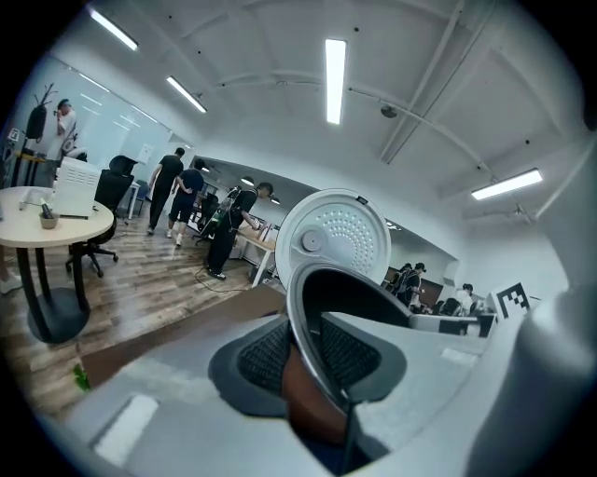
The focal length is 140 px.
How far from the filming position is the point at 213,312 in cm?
39.7

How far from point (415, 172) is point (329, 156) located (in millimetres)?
2002

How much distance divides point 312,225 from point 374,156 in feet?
11.185

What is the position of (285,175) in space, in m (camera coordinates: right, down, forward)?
(-0.406, -1.519, 2.976)

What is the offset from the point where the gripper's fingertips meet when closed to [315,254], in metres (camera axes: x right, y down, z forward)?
(0.016, -0.029, 0.173)

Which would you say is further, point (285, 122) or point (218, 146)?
point (218, 146)

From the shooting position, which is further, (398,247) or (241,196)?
(398,247)

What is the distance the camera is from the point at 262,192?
1.732 meters

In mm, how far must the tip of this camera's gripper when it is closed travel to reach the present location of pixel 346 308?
84

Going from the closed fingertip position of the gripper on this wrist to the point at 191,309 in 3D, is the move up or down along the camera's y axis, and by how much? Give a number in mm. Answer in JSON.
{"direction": "down", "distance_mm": 608}

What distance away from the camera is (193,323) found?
311 millimetres

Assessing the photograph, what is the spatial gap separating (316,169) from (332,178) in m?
0.411

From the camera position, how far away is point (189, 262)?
72.87 inches

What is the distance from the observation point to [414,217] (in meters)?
2.576

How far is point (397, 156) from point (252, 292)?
344.9 cm

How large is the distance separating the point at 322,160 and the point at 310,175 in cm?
44.3

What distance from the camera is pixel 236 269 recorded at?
2.404 meters

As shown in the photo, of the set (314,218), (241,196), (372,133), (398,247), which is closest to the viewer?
(314,218)

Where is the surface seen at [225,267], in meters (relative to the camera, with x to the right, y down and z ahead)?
(-1.388, 0.442, 2.277)

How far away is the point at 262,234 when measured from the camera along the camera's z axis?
7.126ft

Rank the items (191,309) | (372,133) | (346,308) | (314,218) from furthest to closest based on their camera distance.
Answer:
1. (372,133)
2. (191,309)
3. (314,218)
4. (346,308)

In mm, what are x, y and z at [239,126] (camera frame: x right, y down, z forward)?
(-1810, -3277, 3069)

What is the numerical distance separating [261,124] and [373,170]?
3.048 meters

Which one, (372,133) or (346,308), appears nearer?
(346,308)

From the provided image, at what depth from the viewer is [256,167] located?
3.079 metres

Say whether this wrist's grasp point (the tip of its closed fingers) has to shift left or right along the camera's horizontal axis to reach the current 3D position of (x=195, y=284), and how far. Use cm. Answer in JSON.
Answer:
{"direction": "left", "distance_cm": 137.0}

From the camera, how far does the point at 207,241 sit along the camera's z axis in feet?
9.589
